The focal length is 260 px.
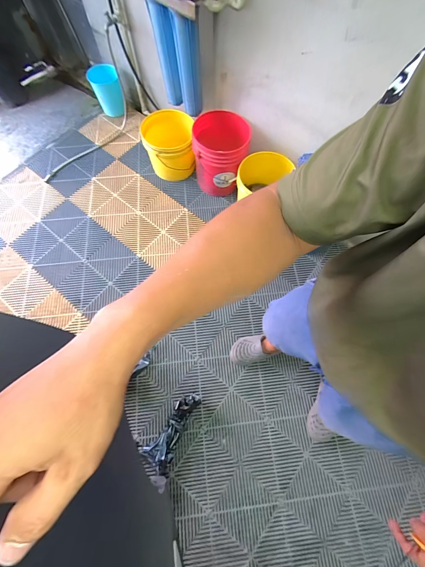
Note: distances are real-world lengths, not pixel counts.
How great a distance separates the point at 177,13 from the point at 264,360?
1.532 m

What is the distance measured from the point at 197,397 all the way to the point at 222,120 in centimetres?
136.5

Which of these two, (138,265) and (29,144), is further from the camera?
(29,144)

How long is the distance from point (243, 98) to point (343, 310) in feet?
4.179

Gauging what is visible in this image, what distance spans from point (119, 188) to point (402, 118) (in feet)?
5.553

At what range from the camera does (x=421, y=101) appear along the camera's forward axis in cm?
16.0

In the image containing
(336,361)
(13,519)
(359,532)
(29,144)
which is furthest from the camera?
(29,144)

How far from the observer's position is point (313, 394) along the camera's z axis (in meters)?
1.234

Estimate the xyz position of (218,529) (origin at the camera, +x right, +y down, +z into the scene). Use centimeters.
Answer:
(2.8, 94.0, 111.1)

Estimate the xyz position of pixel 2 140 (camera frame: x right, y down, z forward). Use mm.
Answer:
(-1638, -1132, 2010)

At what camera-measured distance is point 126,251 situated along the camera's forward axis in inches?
57.87

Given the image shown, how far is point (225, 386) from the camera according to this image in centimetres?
126.1

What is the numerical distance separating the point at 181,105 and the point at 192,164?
1.121 feet

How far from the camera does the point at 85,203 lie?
158.2cm

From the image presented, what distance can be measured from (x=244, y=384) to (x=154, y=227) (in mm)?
963

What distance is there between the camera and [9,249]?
1.507m

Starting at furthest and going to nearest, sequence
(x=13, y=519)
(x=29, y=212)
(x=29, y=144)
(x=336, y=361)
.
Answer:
(x=29, y=144)
(x=29, y=212)
(x=336, y=361)
(x=13, y=519)

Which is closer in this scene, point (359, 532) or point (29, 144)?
point (359, 532)

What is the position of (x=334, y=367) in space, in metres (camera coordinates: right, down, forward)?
(0.175, 0.115, 0.380)

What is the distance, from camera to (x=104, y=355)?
18.9cm

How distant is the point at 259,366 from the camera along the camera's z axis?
4.196 feet

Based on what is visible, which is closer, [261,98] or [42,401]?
[42,401]

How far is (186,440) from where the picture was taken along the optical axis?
118.3cm
